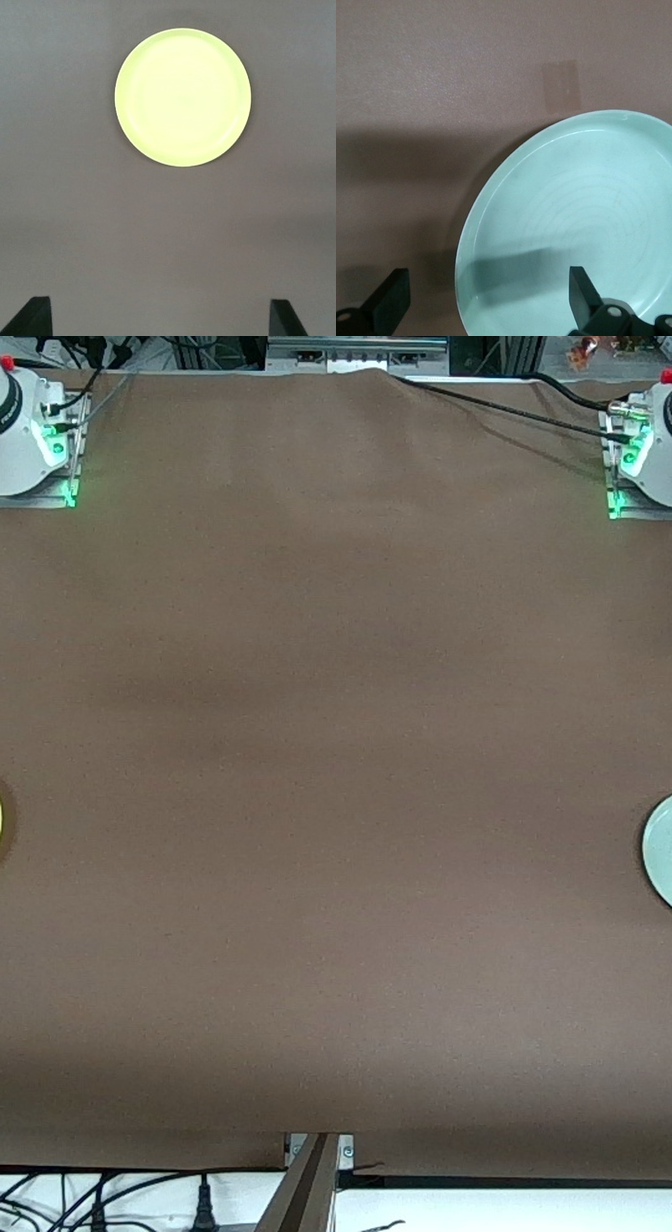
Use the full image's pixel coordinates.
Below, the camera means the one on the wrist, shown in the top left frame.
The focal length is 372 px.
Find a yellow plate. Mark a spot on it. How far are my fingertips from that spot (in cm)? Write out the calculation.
Where the fingertips would meet: pixel (164, 308), depth: about 16.4 cm
Yellow plate: pixel (184, 96), depth: about 51.7 cm
Forward = object depth - fingertip depth = 51.7 - 16.4 = 35.3 cm
Right of the fingertips: about 0.4 cm
Down from the fingertips: about -16.8 cm
Distance = sqrt(forward^2 + right^2 + down^2) = sqrt(35.3^2 + 0.4^2 + (-16.8)^2) = 39.1 cm
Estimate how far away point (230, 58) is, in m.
0.50
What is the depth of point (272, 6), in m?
0.49
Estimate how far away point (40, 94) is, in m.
0.52
